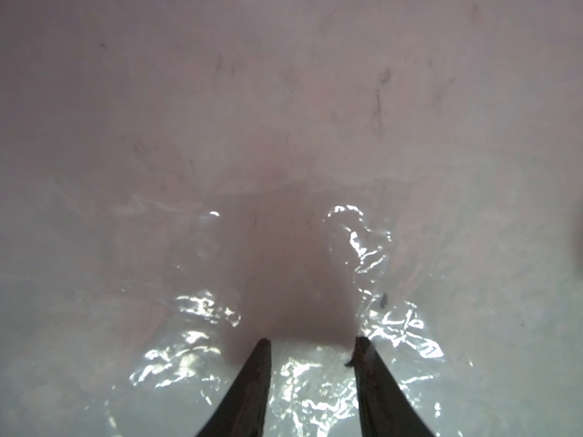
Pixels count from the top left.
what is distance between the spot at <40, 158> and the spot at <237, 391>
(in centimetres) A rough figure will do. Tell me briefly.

roughly 9 cm

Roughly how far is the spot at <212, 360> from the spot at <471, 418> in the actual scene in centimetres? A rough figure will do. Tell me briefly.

Just about 12 cm.

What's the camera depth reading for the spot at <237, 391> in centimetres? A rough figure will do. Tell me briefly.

It's 7 cm away.

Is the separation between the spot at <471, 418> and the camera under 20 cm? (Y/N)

Y.

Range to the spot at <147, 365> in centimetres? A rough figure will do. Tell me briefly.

Estimated at 10 cm.

